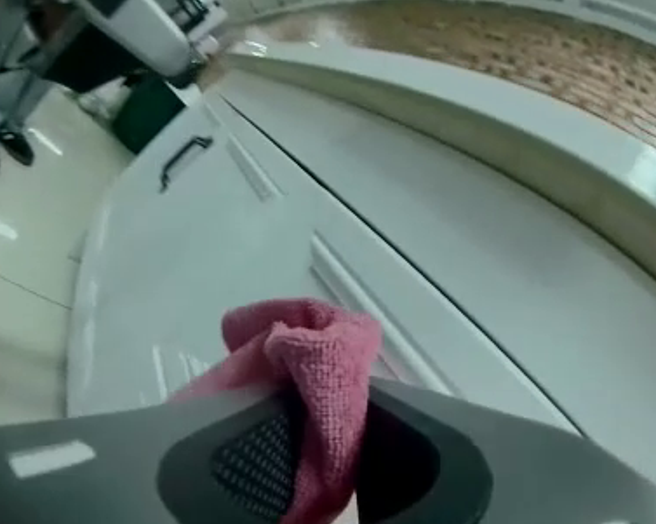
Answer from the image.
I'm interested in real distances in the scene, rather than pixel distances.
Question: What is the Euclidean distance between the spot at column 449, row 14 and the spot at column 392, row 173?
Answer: That's roughly 193.0 cm.

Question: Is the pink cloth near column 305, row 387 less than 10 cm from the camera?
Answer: yes

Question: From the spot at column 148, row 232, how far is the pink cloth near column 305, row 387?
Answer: They're about 38.9 cm apart.

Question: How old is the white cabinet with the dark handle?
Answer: The photo can't show how old the cabinet is.

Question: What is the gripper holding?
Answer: A pink cloth

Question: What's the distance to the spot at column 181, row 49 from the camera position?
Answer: The camera is 10.6 cm from the spot at column 181, row 49.

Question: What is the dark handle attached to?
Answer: The dark handle is on a white, glossy door or panel.

